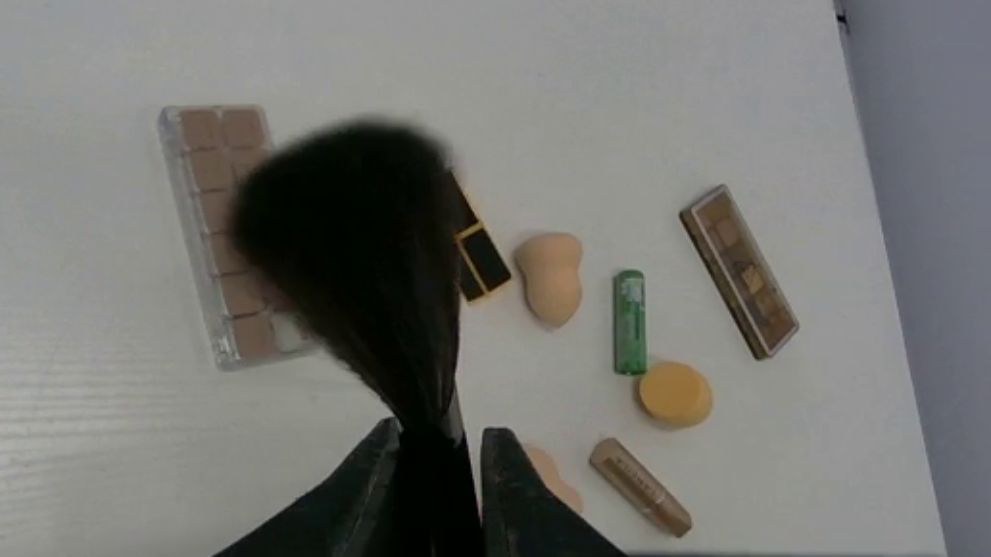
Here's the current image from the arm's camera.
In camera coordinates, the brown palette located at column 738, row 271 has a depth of 0.56 m.
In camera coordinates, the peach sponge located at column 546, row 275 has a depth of 0.44 m.
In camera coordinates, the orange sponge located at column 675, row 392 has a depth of 0.47 m.
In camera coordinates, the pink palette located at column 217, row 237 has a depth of 0.36 m.
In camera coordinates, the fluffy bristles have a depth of 0.10 m.
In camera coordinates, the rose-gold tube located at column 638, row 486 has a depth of 0.46 m.
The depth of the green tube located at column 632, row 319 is 0.48 m.
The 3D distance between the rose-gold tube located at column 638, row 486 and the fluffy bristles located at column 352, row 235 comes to 0.38 m.
